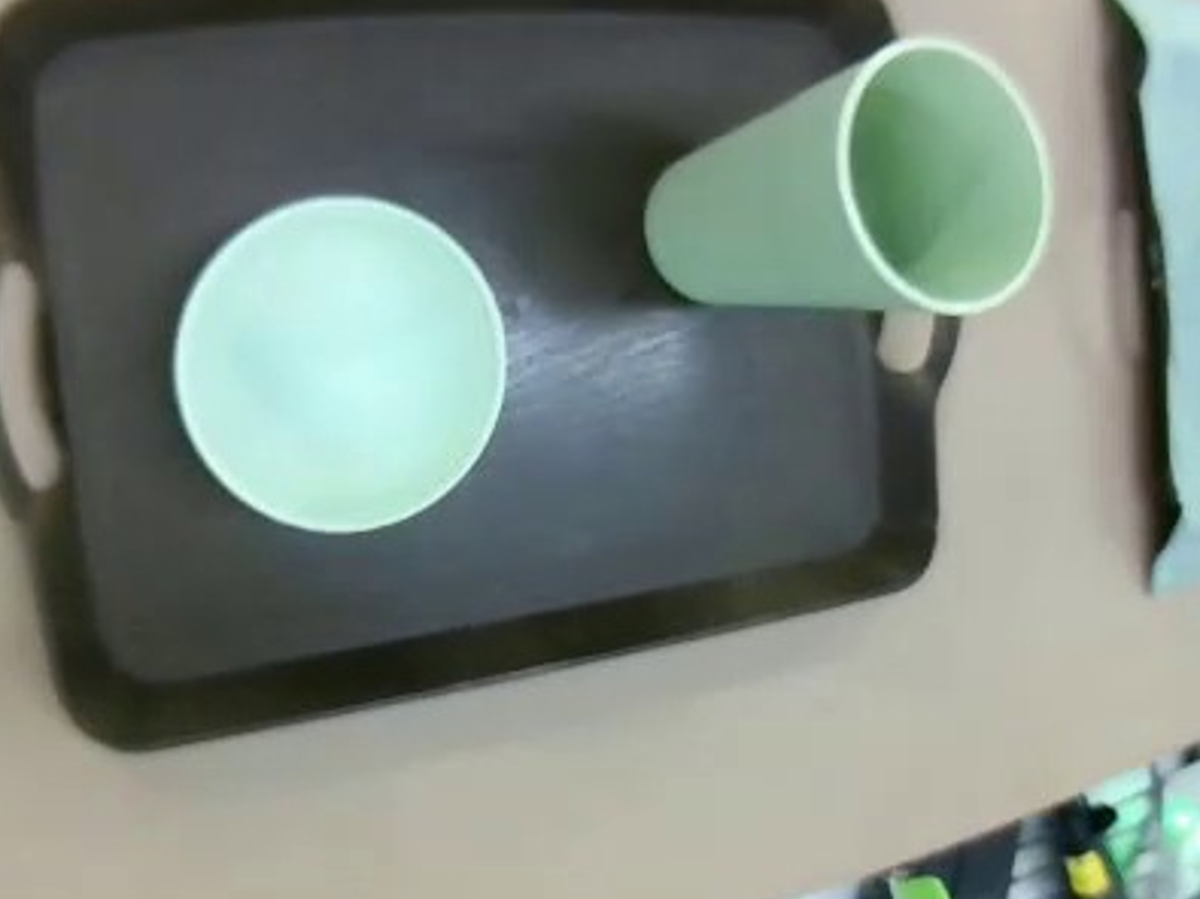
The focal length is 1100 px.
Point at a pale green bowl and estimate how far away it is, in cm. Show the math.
Pixel: (341, 344)
Edge pixels: (340, 198), (340, 533)
Size in pixels = 533 - 198 = 335 px
Physical size ≈ 12.1 cm
Distance from the camera = focal length * physical size / size in pixels = 1100 * 12.1 / 335 = 39.7 cm
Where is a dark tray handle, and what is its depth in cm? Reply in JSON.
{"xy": [16, 441], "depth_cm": 37.5}
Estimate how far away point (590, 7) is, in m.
0.446
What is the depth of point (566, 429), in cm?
48.0
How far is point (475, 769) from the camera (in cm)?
49.3
